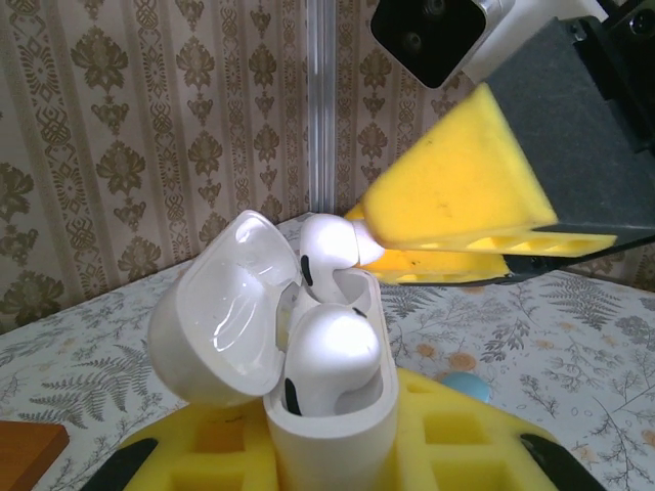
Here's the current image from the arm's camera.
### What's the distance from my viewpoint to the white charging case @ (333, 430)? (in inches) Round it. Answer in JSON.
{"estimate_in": 2}

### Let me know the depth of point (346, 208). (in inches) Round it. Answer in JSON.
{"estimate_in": 35}

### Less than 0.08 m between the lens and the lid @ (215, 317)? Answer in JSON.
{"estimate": true}

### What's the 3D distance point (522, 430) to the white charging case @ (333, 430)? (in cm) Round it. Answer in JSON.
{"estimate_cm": 3}

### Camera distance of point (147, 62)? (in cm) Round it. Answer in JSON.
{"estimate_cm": 54}

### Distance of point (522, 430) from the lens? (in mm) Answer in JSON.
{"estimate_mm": 62}

